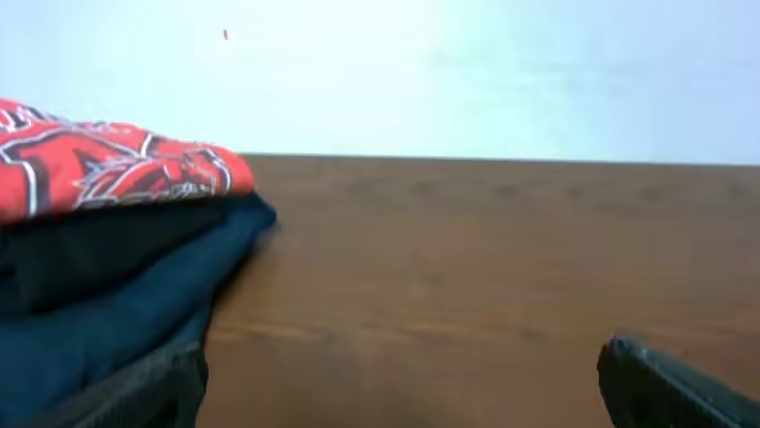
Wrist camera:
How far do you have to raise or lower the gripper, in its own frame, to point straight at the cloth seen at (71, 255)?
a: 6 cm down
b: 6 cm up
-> a
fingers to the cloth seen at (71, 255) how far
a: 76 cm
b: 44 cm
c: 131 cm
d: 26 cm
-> d
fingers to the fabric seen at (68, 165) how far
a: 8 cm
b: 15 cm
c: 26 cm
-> c
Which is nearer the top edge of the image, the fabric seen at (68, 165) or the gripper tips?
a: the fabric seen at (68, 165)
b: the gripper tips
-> a
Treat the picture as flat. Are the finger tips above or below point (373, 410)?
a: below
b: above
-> b
